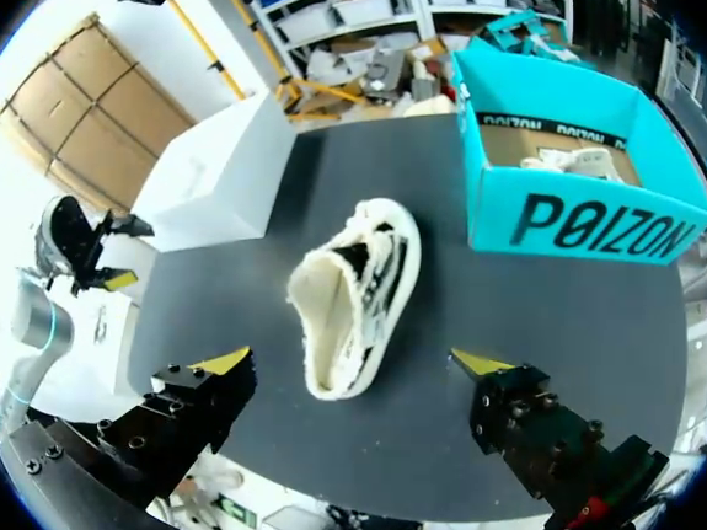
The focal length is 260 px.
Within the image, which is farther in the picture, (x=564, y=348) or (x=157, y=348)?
(x=157, y=348)

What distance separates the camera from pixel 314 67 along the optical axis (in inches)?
74.52

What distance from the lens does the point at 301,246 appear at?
415 mm

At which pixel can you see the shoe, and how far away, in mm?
(352, 292), 233 mm

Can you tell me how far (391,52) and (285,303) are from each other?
1.82 m

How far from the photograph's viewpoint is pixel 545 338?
9.66 inches

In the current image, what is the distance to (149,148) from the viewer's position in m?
0.98

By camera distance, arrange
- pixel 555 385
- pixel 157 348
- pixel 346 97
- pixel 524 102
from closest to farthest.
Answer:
pixel 555 385 < pixel 524 102 < pixel 157 348 < pixel 346 97

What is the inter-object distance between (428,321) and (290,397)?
8.25 inches

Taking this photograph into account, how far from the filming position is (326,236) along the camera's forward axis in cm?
40.6

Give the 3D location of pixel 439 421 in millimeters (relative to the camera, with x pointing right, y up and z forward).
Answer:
(99, -181, 251)

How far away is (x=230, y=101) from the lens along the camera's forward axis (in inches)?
59.35

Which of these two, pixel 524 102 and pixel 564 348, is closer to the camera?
pixel 564 348

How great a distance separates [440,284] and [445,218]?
0.329ft

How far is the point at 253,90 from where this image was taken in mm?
1695

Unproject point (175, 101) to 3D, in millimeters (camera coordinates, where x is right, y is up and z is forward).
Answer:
(-1079, 989, 1068)

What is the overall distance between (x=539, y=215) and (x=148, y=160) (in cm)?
157.1

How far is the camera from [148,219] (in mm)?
408
